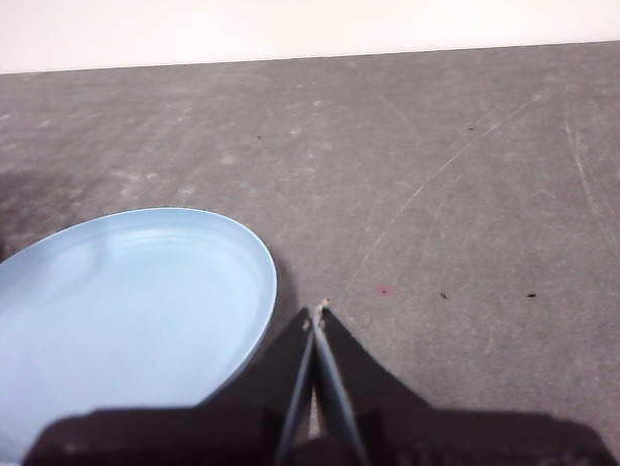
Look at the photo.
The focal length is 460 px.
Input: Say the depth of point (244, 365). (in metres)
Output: 0.237 metres.
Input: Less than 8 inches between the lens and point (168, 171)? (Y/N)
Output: N.
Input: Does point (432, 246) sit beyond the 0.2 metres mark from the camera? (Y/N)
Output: Y.
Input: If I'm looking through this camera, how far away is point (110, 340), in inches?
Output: 11.1 inches.
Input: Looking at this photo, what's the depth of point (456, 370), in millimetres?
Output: 246 millimetres.
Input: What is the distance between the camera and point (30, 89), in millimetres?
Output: 709 millimetres.
